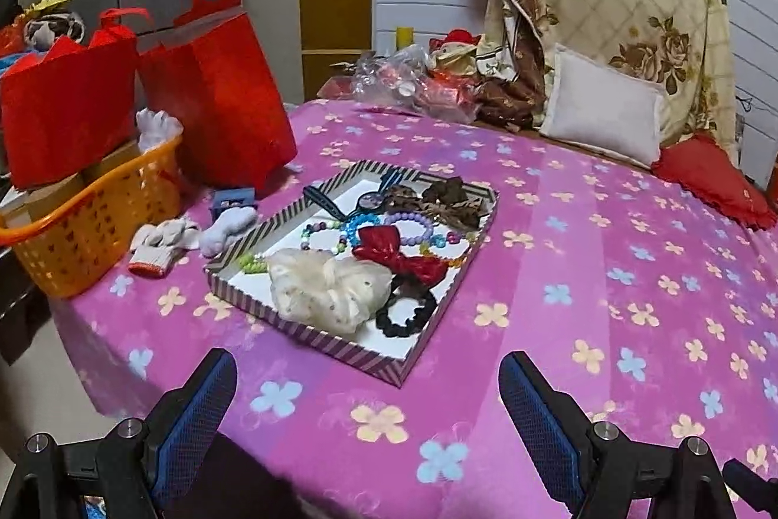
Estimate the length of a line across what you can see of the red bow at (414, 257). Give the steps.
Physical size ≈ 11.0 cm
Opposite edges: (358, 234), (446, 271)
Apparent size = √((446 − 358)² + (271 − 234)²) = 95 px
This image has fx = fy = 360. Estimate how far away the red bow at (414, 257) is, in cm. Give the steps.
Distance from the camera = focal length × physical size / apparent size = 360 × 11.0 / 95 = 41.7 cm
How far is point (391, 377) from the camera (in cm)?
27.9
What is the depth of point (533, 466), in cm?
22.0
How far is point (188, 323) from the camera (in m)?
0.338
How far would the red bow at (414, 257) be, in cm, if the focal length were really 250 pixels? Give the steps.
Distance from the camera = focal length × physical size / apparent size = 250 × 11.0 / 95 = 28.9 cm
